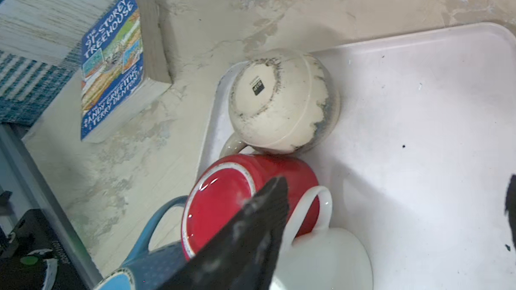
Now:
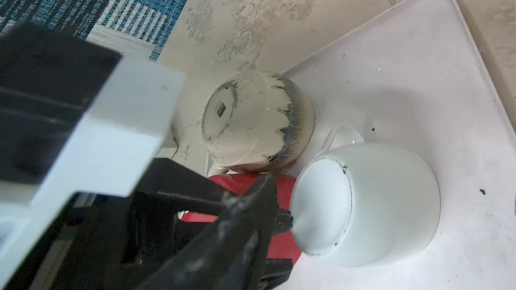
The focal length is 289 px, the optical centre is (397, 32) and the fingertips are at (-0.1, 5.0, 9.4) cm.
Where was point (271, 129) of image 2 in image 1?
[307, 122]
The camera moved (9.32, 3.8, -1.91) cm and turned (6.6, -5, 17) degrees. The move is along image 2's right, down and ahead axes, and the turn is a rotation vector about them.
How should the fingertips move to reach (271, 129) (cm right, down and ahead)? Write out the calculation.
Same point in image 1: (307, 122)
Lens distortion: small
Without the rotation = (307, 122) rotated by (-6.6, 5, -17) degrees = (366, 177)
Parallax in x = 366 − 271 = 95 px
Pixels from centre = 366 − 397 = -31 px
Depth = (focal length × move right − pixels from centre × move ahead) ÷ parallax = (289 × 9.32 − (-31) × (-1.91)) ÷ 95 = (2693.48 − 59.21) ÷ 95 = 2634.27 ÷ 95 = 27.7 cm
Right of the camera ≈ -12.1 cm
Down from the camera ≈ 8.7 cm
From the fingertips = (right, down, depth) − fingertips = (-12.1, 8.7, 27.7) − (-0.1, 5.0, 9.4) = (-12.0, 3.7, 18.3) cm
If I closed now, would that point be between the fingertips? no
